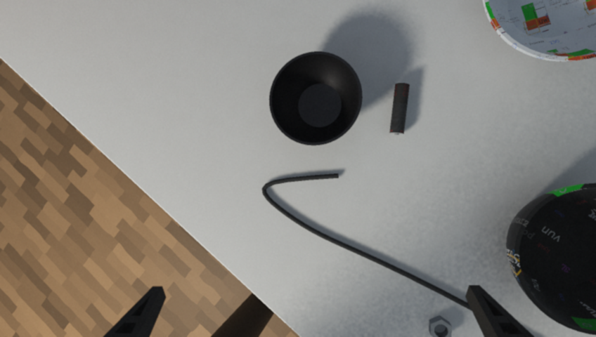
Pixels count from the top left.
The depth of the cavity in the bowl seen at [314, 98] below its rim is 3.5 centimeters.
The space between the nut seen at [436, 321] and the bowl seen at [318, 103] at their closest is 20.3 centimeters.
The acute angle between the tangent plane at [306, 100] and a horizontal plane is 0°.
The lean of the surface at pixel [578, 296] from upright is 21°.
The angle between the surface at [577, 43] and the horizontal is 45°.
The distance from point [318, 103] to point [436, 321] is 24.9 centimeters.
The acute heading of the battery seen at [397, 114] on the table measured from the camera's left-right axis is 84°.
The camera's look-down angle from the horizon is 78°.
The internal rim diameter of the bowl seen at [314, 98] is 8.7 centimeters.
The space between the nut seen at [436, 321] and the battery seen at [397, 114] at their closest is 18.6 centimeters.
